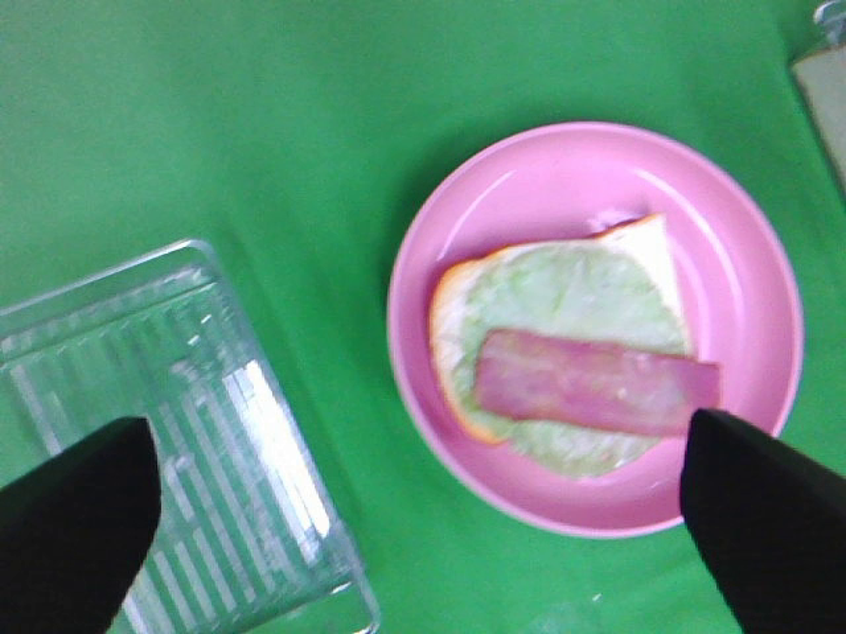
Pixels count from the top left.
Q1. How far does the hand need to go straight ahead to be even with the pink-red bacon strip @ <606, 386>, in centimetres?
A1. About 18.4 centimeters.

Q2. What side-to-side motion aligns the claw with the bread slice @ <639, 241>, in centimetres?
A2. 11.5 centimeters to the right.

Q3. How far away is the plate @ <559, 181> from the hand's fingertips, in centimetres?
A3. About 25.5 centimeters.

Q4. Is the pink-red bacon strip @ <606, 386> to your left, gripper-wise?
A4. No.

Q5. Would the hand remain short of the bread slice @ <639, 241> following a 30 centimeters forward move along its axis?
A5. No.

